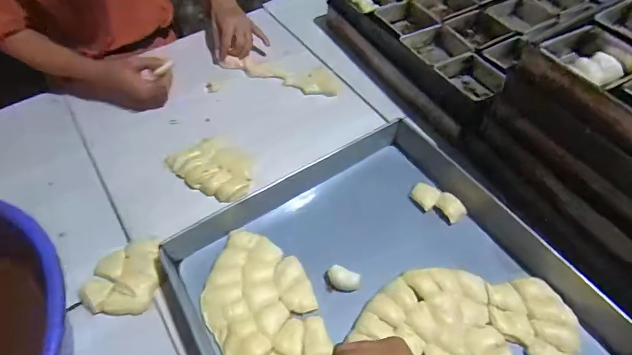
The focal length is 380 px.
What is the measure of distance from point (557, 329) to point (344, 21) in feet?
2.27

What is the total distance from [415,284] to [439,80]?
14.41 inches

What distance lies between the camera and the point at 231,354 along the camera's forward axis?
48.9 cm

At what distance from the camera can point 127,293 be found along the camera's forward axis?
537mm

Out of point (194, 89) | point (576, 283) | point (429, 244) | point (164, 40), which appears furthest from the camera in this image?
point (164, 40)

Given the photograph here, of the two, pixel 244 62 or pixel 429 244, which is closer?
pixel 429 244

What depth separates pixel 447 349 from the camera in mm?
491

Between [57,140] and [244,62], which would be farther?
[244,62]

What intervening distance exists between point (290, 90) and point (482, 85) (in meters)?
0.38

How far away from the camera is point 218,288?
0.53 metres

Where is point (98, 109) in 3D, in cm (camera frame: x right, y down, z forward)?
(-43.1, -13.5, 75.5)

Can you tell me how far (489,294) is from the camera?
0.53 m

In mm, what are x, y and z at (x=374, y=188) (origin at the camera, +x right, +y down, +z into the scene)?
(112, 21, 729)

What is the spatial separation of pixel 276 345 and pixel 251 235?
164mm

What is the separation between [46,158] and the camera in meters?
0.67

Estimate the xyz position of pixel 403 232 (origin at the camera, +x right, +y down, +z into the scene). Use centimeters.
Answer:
(16.3, 10.2, 70.8)

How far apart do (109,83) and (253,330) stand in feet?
1.80

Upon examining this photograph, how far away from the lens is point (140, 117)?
75.6cm

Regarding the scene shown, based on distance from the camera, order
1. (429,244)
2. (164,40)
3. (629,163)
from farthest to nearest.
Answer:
(164,40) > (429,244) > (629,163)

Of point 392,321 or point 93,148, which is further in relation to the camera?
point 93,148

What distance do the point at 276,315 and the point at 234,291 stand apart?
0.07m

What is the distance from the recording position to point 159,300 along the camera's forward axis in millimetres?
539

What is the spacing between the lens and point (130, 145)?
72.3 centimetres
